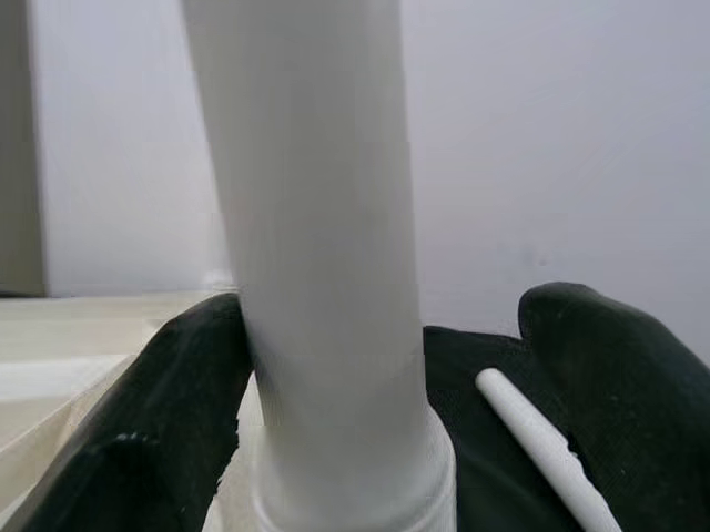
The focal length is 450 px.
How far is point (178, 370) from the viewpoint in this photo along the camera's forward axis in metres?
0.06

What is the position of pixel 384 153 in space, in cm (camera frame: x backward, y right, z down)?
(-7.2, 0.5, -1.7)

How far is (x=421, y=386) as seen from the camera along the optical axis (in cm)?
9.2

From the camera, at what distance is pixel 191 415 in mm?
62

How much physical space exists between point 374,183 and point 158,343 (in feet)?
0.14

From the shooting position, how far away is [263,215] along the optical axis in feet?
0.23

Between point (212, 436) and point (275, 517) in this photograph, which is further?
point (275, 517)

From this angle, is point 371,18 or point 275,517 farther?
point 275,517

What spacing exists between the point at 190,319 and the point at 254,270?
0.01m

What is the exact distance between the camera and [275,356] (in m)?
0.08

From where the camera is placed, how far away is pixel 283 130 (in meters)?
0.07

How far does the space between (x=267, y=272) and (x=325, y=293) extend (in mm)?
10

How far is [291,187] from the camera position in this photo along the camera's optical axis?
2.69 inches

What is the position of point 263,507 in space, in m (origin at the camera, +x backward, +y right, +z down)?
(-0.095, -0.020, 0.052)

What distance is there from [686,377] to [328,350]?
2.04 inches

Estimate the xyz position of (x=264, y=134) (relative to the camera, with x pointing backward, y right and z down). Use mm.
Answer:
(-66, -14, -19)

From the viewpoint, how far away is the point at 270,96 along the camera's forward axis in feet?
0.21

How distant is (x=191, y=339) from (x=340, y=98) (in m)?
0.04

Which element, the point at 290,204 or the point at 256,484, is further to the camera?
the point at 256,484

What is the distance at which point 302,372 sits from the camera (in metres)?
0.08

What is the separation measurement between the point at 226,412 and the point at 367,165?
45mm
